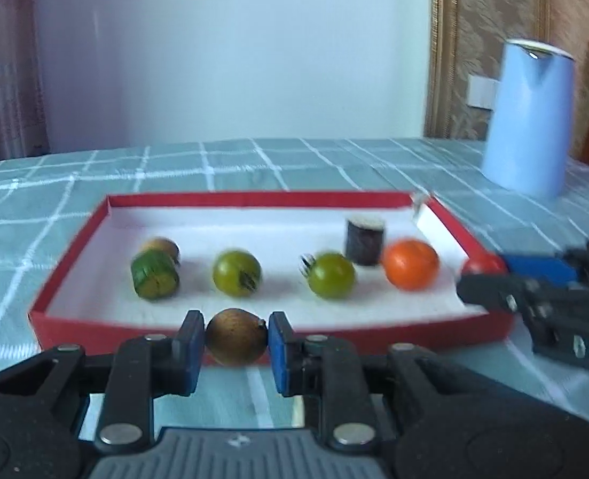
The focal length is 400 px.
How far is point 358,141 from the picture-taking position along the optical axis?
715 mm

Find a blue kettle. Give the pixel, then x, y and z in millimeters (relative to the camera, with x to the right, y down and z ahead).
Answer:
[527, 131], at (359, -156, 513)

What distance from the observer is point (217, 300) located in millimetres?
276

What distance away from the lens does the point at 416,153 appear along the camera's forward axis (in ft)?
2.228

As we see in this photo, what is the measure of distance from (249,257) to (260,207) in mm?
110

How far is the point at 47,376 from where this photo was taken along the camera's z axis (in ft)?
0.253

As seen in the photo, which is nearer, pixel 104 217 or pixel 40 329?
pixel 40 329

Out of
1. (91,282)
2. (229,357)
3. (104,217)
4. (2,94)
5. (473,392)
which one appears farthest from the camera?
(2,94)

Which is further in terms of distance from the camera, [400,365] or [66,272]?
[66,272]

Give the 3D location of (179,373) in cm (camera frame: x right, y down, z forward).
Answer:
(-3.0, 3.6, 9.9)

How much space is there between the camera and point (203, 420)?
0.189 metres

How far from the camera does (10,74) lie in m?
0.925

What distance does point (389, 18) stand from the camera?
3.339 ft

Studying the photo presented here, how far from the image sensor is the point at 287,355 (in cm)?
10.4

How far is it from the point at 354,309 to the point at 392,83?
100.4 centimetres

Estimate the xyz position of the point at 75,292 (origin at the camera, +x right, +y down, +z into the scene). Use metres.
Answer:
(-0.156, 0.040, 0.254)

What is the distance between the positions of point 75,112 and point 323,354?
52.34 inches

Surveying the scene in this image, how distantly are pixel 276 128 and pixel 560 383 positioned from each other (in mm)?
1087

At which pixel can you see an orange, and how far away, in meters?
(410,263), 0.294 meters

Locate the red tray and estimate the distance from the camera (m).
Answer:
(79, 254), 0.275 m

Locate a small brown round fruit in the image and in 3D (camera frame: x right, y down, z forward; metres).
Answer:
(235, 335), at (-0.020, 0.033, 0.134)
